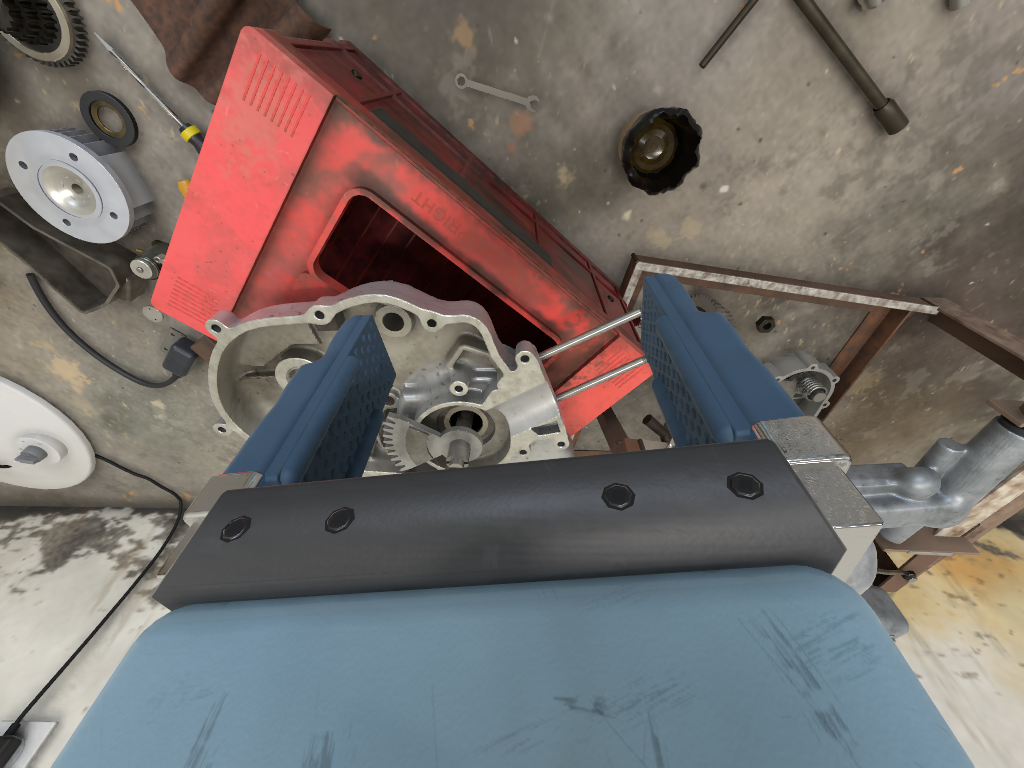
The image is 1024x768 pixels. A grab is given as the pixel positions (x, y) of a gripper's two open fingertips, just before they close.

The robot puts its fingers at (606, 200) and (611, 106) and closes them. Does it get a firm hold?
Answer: No

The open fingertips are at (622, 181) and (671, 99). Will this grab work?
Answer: Yes

